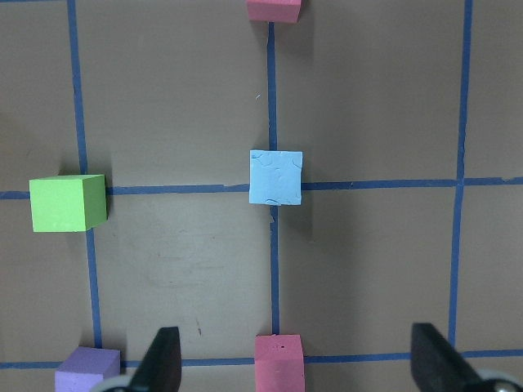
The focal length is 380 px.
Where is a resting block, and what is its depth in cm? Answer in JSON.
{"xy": [68, 203], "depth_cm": 43.1}
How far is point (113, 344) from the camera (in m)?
0.51
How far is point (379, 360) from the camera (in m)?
0.52
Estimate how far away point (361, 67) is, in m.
0.47
